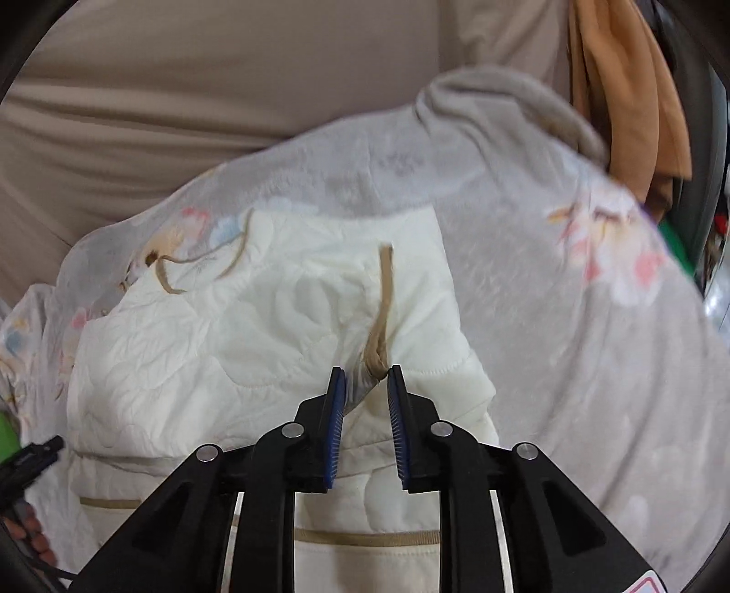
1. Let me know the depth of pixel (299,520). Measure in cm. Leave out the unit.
13.7
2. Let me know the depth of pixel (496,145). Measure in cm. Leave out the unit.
33.6
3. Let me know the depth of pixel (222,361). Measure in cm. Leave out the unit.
19.2
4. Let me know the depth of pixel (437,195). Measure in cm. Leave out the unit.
32.8
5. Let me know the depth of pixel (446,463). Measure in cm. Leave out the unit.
6.5
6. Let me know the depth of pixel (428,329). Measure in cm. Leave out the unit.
17.2
